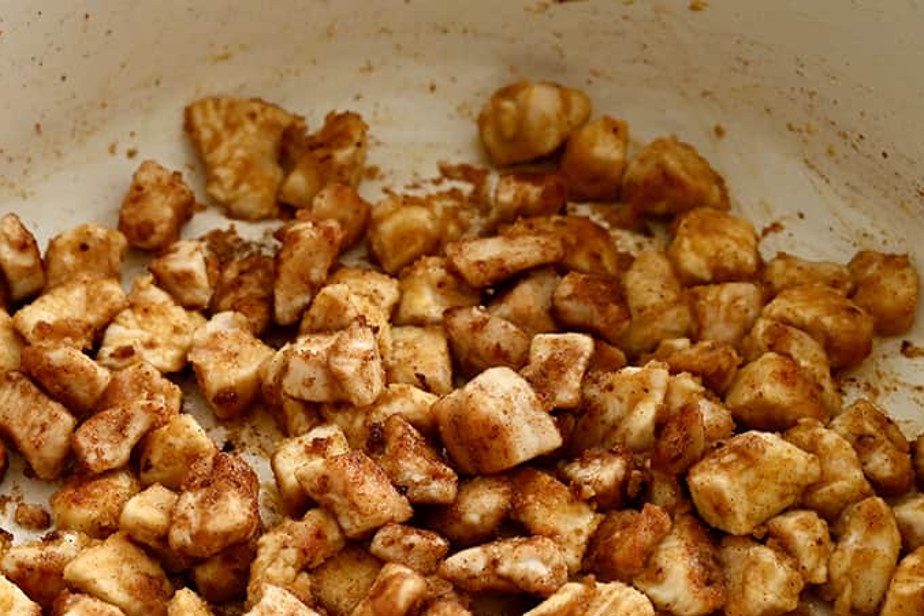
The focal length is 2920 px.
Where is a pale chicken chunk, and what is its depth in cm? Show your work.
Location: (749, 481)
Edges: (692, 501), (815, 458)
Apparent size = sqrt((815 - 692)^2 + (501 - 458)^2) = 130 px
Actual size ≈ 2.7 cm
Depth = focal length * actual size / apparent size = 2920 * 2.7 / 130 = 60.6 cm
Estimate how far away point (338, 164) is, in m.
0.666
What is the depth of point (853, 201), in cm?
66.5
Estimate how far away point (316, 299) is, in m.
0.633
